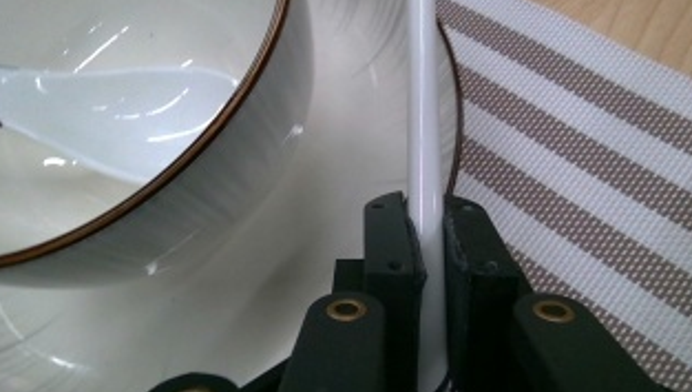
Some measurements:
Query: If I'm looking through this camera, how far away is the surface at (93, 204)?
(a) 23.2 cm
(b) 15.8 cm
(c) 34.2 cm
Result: b
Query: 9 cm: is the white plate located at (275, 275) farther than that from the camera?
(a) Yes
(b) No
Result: a
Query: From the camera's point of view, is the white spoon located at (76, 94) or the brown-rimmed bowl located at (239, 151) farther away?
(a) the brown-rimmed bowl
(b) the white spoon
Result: b
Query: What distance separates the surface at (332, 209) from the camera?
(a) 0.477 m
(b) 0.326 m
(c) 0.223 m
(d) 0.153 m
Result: d
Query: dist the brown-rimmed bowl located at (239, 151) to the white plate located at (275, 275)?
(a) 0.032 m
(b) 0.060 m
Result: b
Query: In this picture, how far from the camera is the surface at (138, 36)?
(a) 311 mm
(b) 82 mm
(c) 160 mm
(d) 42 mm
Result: c
